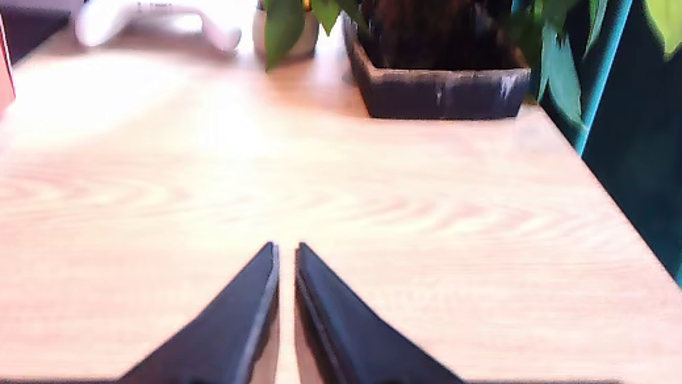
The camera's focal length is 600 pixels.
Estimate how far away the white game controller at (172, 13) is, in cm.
56.2
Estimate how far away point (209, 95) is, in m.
0.485
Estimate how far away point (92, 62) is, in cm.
53.8
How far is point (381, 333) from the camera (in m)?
0.090
